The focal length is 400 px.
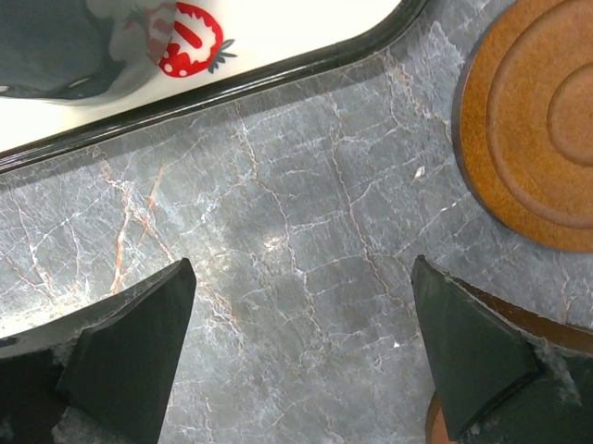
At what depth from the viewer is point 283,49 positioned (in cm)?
15.9

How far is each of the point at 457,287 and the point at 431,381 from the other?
0.10 m

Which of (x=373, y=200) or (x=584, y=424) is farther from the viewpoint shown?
(x=373, y=200)

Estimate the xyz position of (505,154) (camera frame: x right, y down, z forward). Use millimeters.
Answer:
(83, -27, 157)

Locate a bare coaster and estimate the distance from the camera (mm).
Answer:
(583,120), 154 mm

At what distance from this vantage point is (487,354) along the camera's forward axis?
8.7 centimetres

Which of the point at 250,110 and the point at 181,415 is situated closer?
the point at 250,110

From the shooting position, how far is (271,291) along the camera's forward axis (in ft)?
0.61

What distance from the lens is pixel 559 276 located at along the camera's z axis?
0.565 feet

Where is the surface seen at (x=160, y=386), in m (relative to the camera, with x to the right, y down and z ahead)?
(-0.039, 0.047, 0.114)

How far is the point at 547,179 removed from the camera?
15.7 centimetres

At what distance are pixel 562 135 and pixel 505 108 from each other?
0.03 metres

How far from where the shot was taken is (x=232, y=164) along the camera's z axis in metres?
0.18

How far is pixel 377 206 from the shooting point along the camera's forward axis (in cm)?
17.4

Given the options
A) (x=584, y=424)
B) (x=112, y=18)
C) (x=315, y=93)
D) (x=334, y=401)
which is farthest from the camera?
(x=334, y=401)

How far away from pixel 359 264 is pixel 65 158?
0.14 meters

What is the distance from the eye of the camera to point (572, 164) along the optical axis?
0.15 metres

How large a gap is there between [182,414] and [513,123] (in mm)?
202
